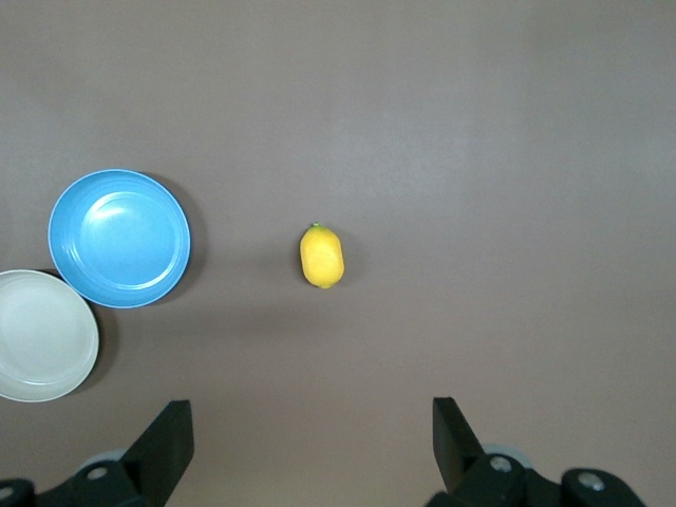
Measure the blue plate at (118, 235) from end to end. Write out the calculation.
Actual span ~ 19.4 cm
Edge pixels: (49, 238), (189, 238)
Span in pixels = 189 - 49 = 140 px
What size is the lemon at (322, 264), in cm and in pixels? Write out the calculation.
Actual span ~ 9.1 cm
Edge pixels: (316, 223), (326, 287)
Span in pixels = sqrt((326 - 316)**2 + (287 - 223)**2) = 65 px
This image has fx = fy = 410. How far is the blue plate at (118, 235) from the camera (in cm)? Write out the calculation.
Distance from the camera = focal length * actual span / span in pixels = 410 * 19.4 / 140 = 56.8 cm
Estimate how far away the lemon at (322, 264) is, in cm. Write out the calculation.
Distance from the camera = focal length * actual span / span in pixels = 410 * 9.1 / 65 = 57.4 cm
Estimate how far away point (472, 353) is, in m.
0.633
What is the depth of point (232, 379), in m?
0.626
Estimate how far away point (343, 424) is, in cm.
64.0
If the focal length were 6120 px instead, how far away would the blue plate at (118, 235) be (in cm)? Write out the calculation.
Distance from the camera = focal length * actual span / span in pixels = 6120 * 19.4 / 140 = 848.1 cm
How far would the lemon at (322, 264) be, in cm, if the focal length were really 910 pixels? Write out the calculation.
Distance from the camera = focal length * actual span / span in pixels = 910 * 9.1 / 65 = 127.4 cm
